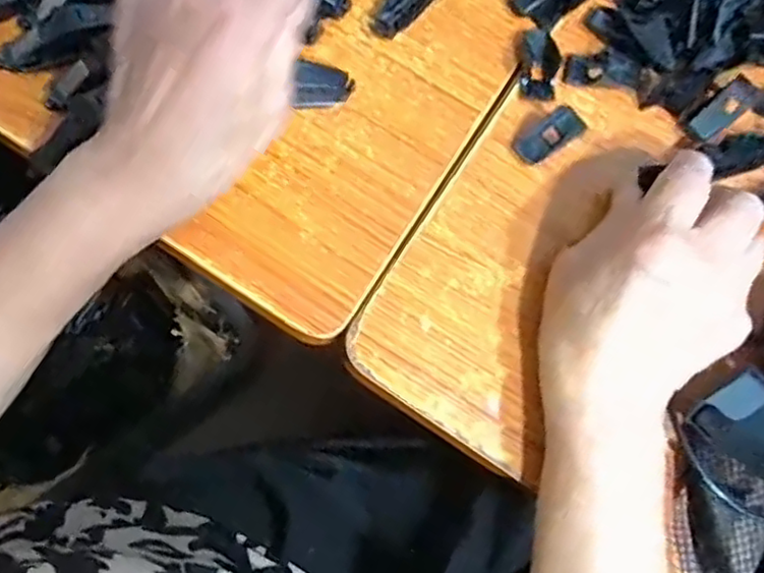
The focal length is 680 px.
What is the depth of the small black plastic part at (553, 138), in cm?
36.9
